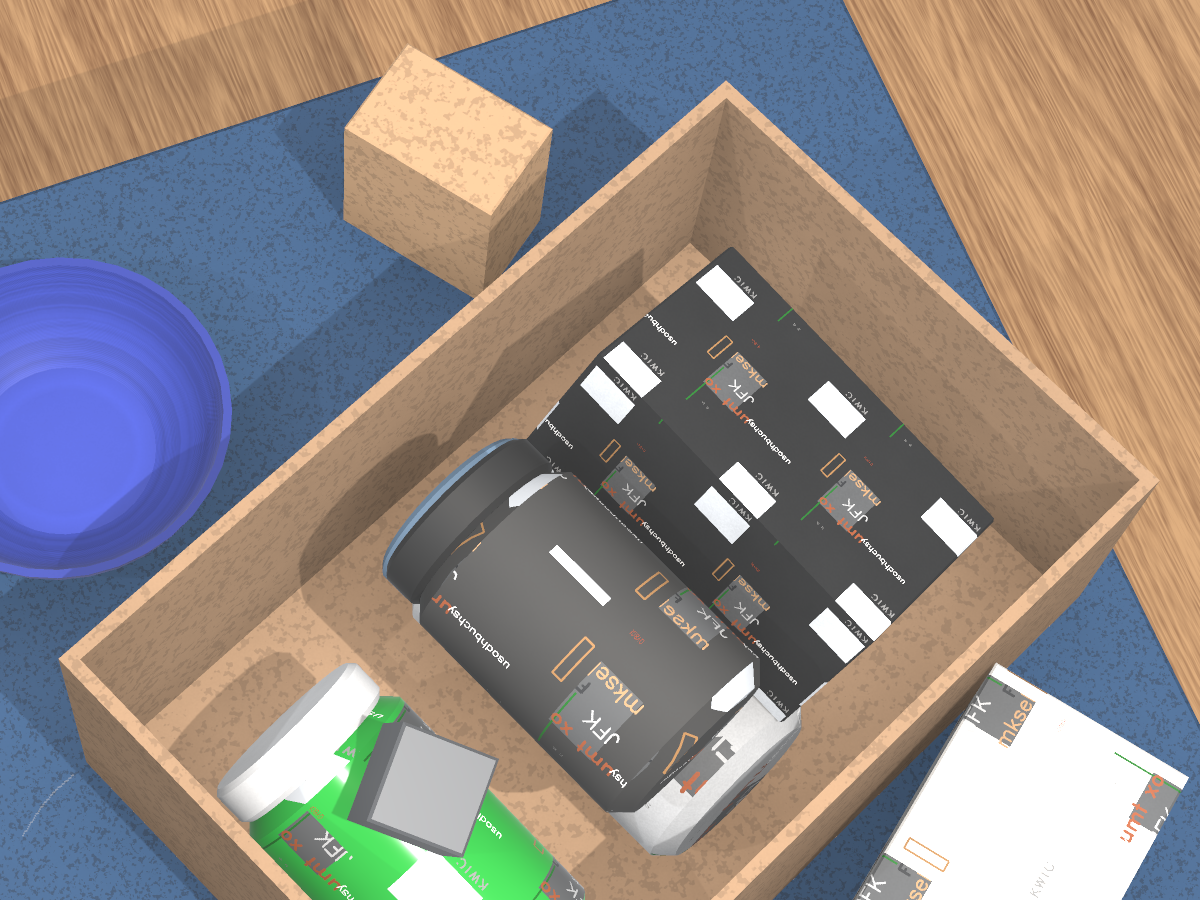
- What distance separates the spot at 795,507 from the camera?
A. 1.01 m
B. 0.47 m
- A
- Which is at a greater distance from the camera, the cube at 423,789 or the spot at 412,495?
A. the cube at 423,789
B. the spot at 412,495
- B
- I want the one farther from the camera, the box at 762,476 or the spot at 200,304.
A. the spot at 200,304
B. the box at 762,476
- A
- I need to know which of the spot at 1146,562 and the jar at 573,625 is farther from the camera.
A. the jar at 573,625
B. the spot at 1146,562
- B
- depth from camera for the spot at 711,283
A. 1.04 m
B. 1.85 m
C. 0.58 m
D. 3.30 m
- A
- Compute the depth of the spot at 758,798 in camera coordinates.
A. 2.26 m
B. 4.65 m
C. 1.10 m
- C
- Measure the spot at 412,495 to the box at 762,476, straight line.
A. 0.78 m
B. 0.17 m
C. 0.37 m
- B
